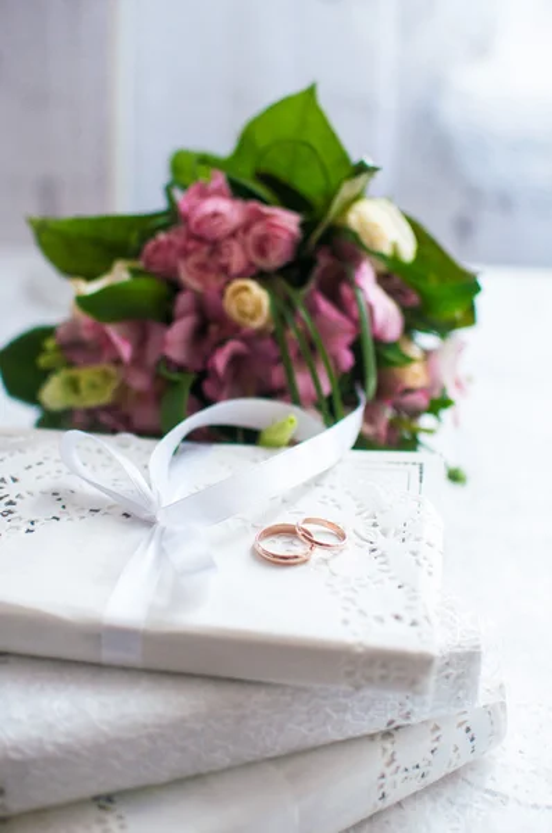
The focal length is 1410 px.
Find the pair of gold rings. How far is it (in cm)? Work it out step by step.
Location: (303, 537)
Edge pixels: (255, 547), (346, 533)
Apparent size = sqrt((346 - 255)**2 + (547 - 533)**2) = 92 px
Real size ~ 3.4 cm
Depth = focal length * real size / apparent size = 1410 * 3.4 / 92 = 52.1 cm
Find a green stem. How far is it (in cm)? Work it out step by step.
Location: (319, 350)
Edge pixels: (283, 281), (344, 414)
Apparent size = sqrt((344 - 283)**2 + (414 - 281)**2) = 146 px
Real size ~ 6.7 cm
Depth = focal length * real size / apparent size = 1410 * 6.7 / 146 = 64.7 cm
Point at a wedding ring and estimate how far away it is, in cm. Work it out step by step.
Location: (282, 556)
Edge pixels: (255, 536), (309, 556)
Apparent size = sqrt((309 - 255)**2 + (556 - 536)**2) = 58 px
Real size ~ 2.1 cm
Depth = focal length * real size / apparent size = 1410 * 2.1 / 58 = 51.1 cm
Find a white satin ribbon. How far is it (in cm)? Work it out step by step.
Location: (200, 501)
Edge pixels: (103, 632), (361, 399)
Apparent size = sqrt((361 - 103)**2 + (632 - 399)**2) = 348 px
Real size ~ 13.1 cm
Depth = focal length * real size / apparent size = 1410 * 13.1 / 348 = 53.1 cm
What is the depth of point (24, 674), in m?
0.475
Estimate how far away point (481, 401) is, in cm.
88.7
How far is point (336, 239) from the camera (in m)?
0.687
